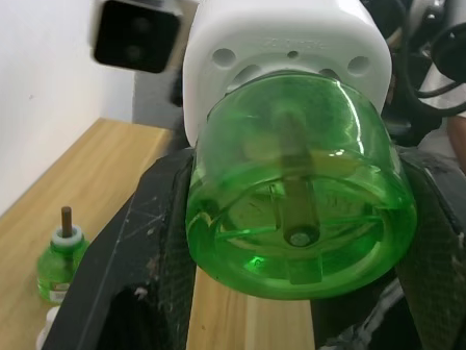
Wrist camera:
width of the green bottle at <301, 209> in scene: 3.8 centimeters
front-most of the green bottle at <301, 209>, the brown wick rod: the green bottle
